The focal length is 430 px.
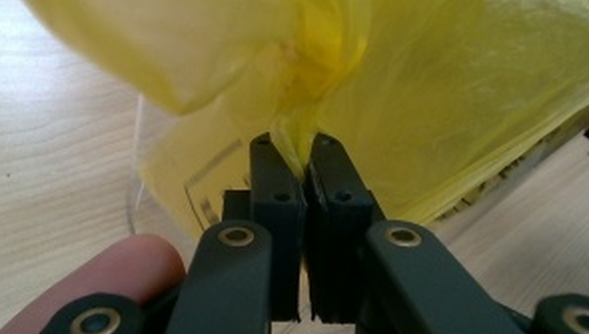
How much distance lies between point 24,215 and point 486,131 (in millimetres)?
186

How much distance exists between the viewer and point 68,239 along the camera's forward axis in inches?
7.13

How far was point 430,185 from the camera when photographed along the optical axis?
5.78 inches

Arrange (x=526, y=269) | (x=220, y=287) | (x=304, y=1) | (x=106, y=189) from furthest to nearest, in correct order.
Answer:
1. (x=526, y=269)
2. (x=106, y=189)
3. (x=304, y=1)
4. (x=220, y=287)

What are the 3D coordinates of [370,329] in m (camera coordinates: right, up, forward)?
(0.013, -0.028, 0.077)

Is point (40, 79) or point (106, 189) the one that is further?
point (40, 79)

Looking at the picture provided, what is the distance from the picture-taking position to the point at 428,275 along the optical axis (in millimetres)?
66

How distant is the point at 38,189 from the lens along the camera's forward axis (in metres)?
0.19

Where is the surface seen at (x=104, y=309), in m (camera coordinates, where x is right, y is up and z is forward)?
(-0.026, -0.019, 0.058)

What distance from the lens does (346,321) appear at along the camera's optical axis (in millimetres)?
86

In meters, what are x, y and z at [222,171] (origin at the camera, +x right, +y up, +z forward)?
(-0.025, -0.001, 0.148)

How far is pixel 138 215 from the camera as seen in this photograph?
0.20 m

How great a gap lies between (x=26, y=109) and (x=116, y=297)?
8.17 inches

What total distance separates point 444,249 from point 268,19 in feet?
0.20

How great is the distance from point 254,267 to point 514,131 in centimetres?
11.4

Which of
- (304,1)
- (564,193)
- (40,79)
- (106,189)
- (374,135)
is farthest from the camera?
(564,193)

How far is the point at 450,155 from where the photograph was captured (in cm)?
14.4

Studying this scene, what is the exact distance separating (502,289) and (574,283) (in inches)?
2.53

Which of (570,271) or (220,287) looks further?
(570,271)

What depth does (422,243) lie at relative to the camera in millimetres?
74

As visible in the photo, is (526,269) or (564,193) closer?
(526,269)

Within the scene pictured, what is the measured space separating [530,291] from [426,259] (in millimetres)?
238

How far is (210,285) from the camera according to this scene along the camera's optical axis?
0.06 m
